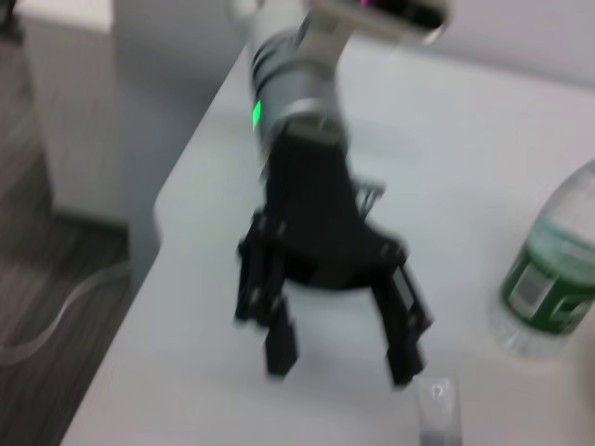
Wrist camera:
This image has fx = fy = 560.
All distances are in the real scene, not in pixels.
[INFO] the spot at pixel (99,291) / the spot at pixel (323,300) distance: 39.0 inches.
[INFO] depth at the spot at pixel (130,402): 13.6 inches.
[INFO] distance from the spot at pixel (460,214) to the spot at pixel (515,429): 8.4 inches.
